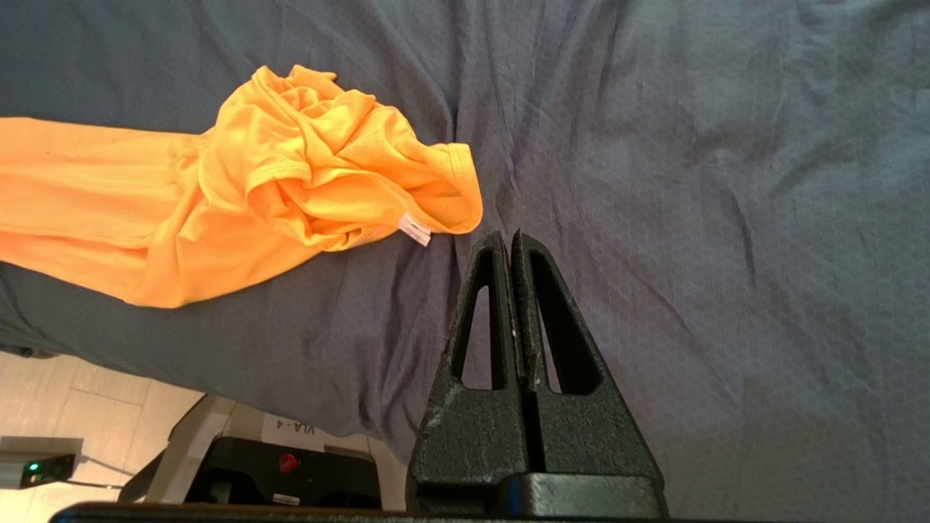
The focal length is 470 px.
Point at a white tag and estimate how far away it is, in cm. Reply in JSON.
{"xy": [408, 226], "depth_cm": 34.7}
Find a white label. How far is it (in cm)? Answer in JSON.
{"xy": [285, 433], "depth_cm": 70.8}
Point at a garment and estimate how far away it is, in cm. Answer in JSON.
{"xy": [160, 216], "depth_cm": 40.4}
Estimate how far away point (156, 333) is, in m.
0.39
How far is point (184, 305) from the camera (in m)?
0.39
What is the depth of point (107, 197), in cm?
42.2
